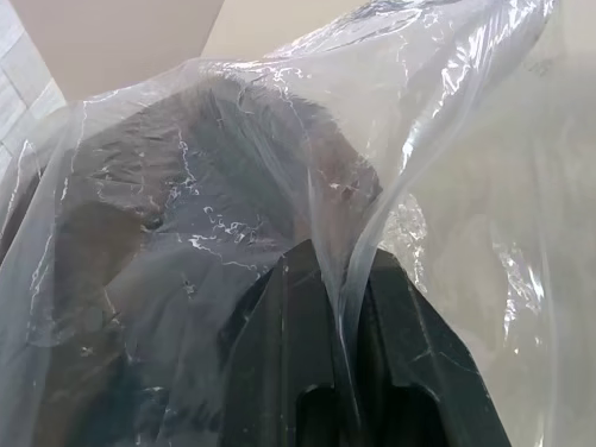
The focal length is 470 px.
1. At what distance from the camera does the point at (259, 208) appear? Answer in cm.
11.6 cm.
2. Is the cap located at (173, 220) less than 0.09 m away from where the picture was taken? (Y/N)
N.
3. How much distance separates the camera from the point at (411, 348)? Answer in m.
0.063 m.
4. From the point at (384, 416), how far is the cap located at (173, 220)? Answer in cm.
8.7 cm.
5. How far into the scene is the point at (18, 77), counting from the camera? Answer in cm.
26.5 cm.
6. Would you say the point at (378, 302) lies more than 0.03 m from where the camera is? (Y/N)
Y.
